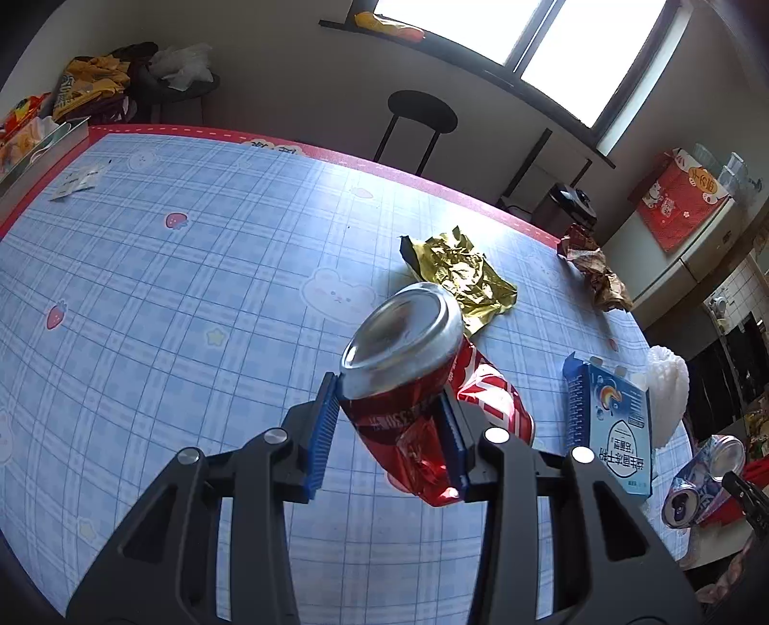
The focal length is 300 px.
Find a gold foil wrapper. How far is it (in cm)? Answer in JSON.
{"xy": [447, 259], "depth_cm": 30.7}
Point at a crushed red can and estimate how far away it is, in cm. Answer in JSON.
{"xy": [409, 348], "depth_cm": 9.5}
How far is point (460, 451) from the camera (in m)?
0.07
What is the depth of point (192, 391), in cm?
16.6
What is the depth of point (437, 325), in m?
0.10
